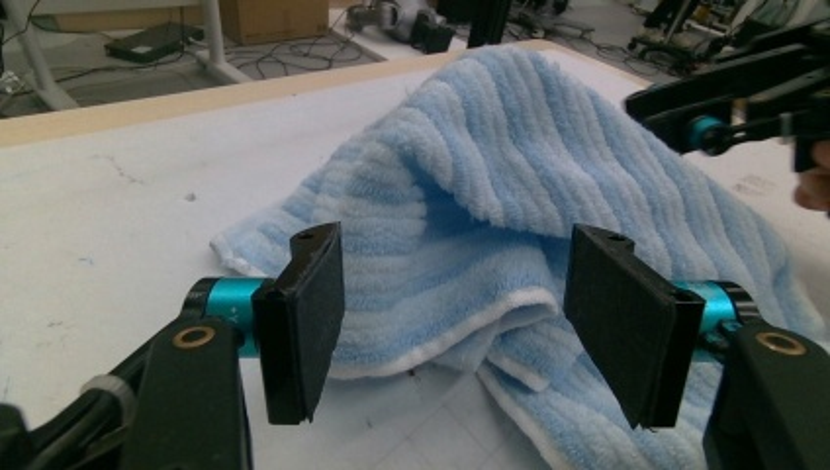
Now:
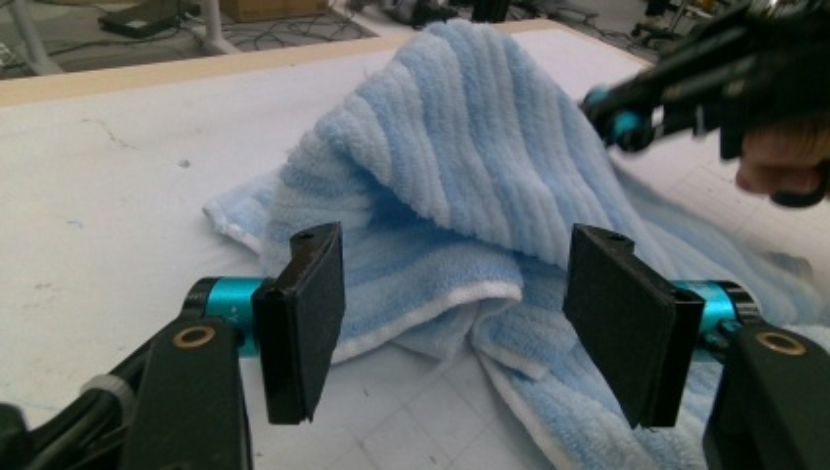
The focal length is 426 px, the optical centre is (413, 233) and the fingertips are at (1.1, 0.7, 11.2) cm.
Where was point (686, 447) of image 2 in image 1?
[690, 462]
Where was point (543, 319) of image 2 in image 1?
[544, 332]
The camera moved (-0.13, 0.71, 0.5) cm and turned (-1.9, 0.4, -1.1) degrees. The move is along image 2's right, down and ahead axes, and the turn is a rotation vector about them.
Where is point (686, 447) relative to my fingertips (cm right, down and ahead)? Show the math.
Same point in image 1: (690, 462)
Lens distortion: small
Without the rotation = (690, 462) rotated by (1.9, -0.4, 1.1) degrees = (677, 448)
Parallax in x = 677 - 686 = -9 px, too small to triangulate
Depth ~ 14.1 cm
Right of the camera ~ 9.2 cm
Down from the camera ~ 7.2 cm
Offset = (right, down, depth) - fingertips = (9.2, 7.2, 14.1) - (1.1, 0.7, 11.2) = (8.1, 6.5, 2.9) cm
If I closed now, would that point be between the fingertips? no
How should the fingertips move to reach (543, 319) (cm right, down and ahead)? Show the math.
Same point in image 1: (544, 332)
Lens distortion: small
Without the rotation = (544, 332) rotated by (1.9, -0.4, 1.1) degrees = (538, 319)
Parallax in x = 538 - 543 = -5 px, too small to triangulate
Depth ~ 16.4 cm
Right of the camera = (x - centre x) * depth / focal length = (543 - 413) * 16.4 / 426 = 5.0 cm
Down from the camera = (y - centre y) * depth / focal length = (319 - 233) * 16.4 / 426 = 3.3 cm
Offset = (right, down, depth) - fingertips = (5.0, 3.3, 16.4) - (1.1, 0.7, 11.2) = (3.9, 2.6, 5.2) cm
If I closed now, would that point be between the fingertips? no
